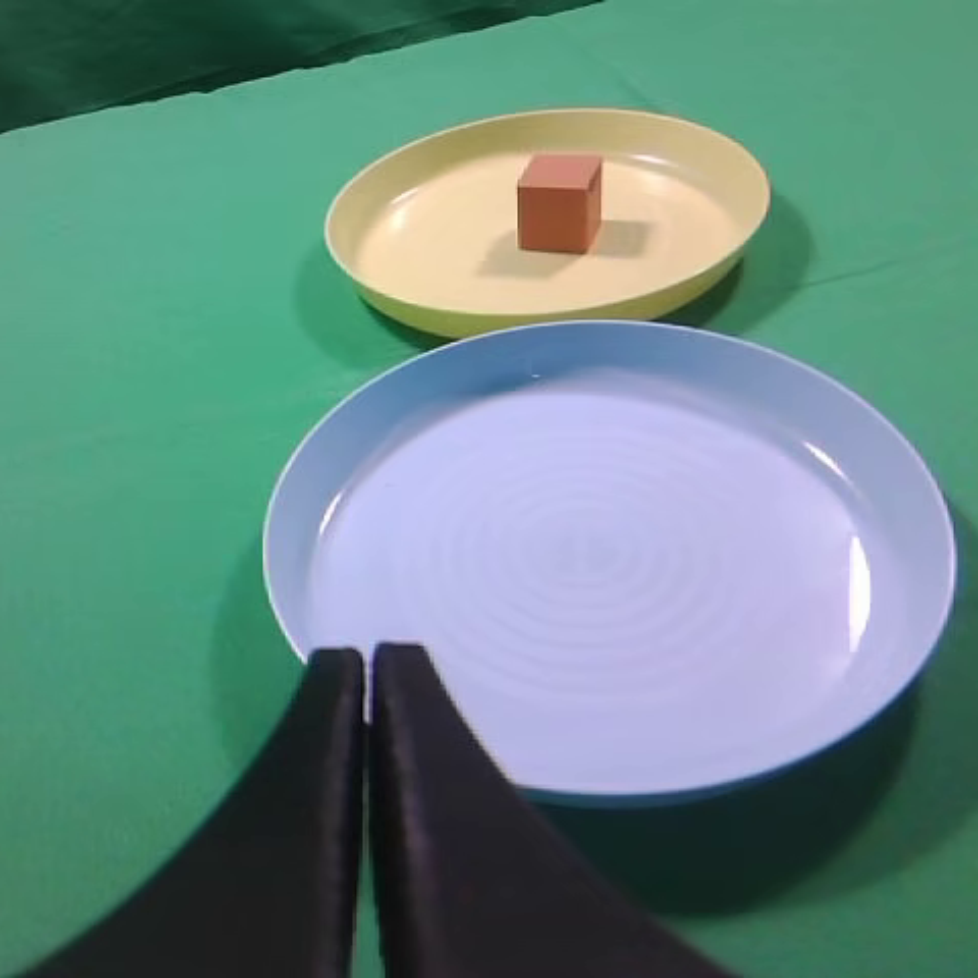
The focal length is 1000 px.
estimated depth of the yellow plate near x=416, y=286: 460 millimetres
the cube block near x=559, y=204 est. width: 36 millimetres
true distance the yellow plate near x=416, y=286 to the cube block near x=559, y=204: 73 millimetres
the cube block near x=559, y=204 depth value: 450 millimetres
